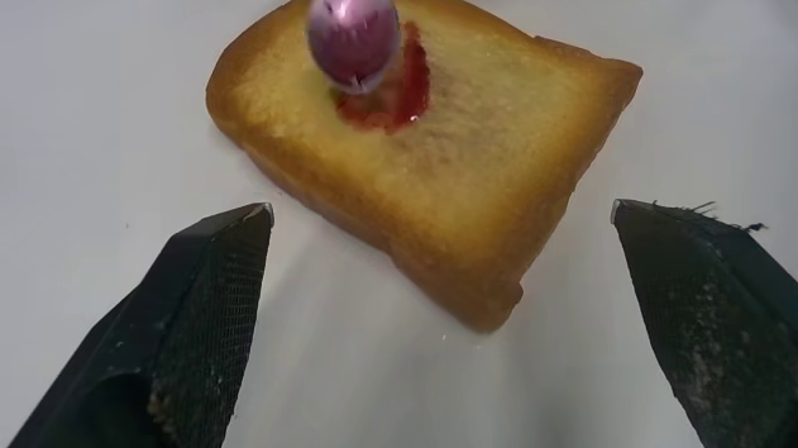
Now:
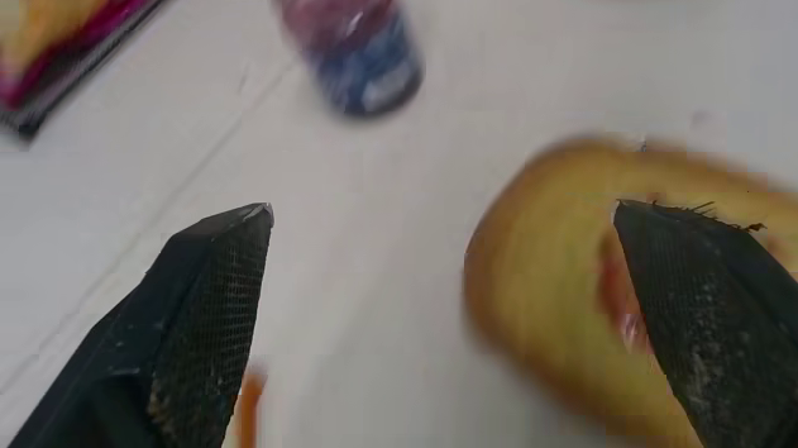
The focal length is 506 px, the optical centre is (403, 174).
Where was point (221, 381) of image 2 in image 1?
on the gripper
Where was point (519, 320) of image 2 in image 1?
[257, 98]
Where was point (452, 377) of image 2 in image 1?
[190, 161]
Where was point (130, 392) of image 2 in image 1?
on the gripper
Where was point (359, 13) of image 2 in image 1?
out of view
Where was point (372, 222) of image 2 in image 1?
[155, 37]
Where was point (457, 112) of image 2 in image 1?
out of view
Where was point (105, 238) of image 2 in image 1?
out of view
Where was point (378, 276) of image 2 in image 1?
[145, 79]
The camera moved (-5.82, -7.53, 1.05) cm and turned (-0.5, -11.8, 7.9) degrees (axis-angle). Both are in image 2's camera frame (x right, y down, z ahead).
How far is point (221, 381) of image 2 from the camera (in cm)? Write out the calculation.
Match in image 1: it moves with the camera, so can't triangulate
Depth by eye ≈ 7.5 cm
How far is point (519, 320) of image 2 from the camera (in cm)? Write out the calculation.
Match in image 1: (257, 98)
Lens distortion: small
With the camera's turn undone = (257, 98) rotated by (0.5, 11.8, -7.9) degrees = (356, 109)
Disparity in y = 109 - 320 = -211 px
Pixels from centre = 109 - 174 = -65 px
Depth = (focal length × move down - pixels from centre × move ahead) / disparity = (506 × (-7.53) - (-65) × 1.05) / (-211) = (-3810.18 - (-68.25)) / (-211) = -3741.93 / (-211) = 17.7 cm
